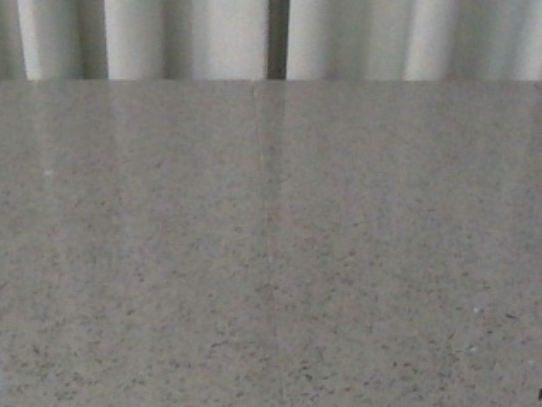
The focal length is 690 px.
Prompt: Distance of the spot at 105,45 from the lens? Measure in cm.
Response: About 67 centimetres

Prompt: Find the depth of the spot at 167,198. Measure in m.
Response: About 0.46 metres

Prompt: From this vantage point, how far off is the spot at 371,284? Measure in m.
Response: About 0.39 metres

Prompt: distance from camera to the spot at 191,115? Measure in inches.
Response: About 23 inches

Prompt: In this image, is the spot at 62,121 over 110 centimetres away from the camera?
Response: Nope

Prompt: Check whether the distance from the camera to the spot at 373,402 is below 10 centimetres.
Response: Nope

